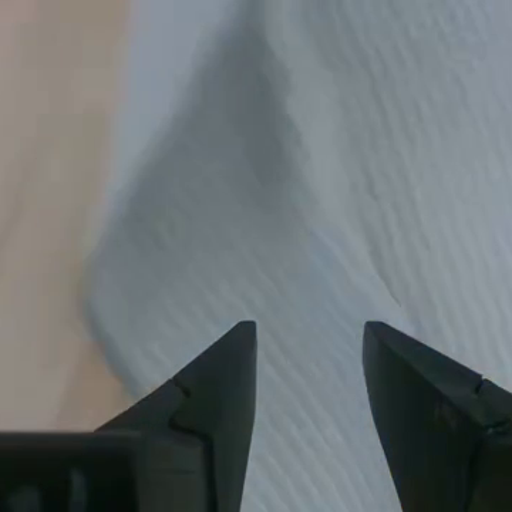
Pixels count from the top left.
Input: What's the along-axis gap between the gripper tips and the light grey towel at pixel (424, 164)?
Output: That'd be 10.8 cm.
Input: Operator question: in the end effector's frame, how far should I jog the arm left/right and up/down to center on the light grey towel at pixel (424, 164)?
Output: The alignment correction needed for the light grey towel at pixel (424, 164) in the gripper's own frame is 5.8 cm right and 2.4 cm up.
